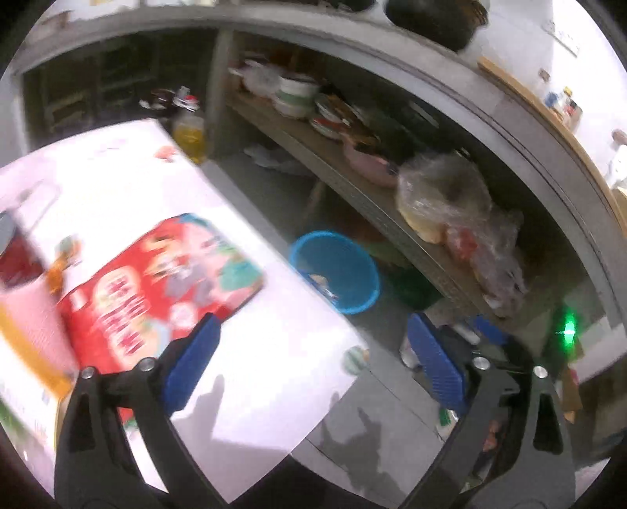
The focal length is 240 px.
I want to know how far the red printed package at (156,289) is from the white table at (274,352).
Measured point to point, the red printed package at (156,289) and the white table at (274,352) are 12.4cm apart.

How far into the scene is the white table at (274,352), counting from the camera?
From the lens, the white table at (274,352) is about 19.8cm away.

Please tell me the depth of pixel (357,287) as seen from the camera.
The distance from the camera to pixel (357,287) is 71.8cm.

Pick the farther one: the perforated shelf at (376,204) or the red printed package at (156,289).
Between the red printed package at (156,289) and the perforated shelf at (376,204), the one that lies farther from the camera is the perforated shelf.

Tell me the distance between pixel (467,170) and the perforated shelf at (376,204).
The estimated distance from the perforated shelf at (376,204) to pixel (467,170) is 25.6cm.

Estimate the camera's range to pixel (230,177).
The z-distance from the camera to pixel (230,177) is 103.4cm.

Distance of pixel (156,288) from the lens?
In camera coordinates, pixel (156,288) has a depth of 18.7cm.

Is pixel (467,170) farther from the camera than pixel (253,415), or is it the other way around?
As for pixel (467,170) and pixel (253,415), the farther away is pixel (467,170).

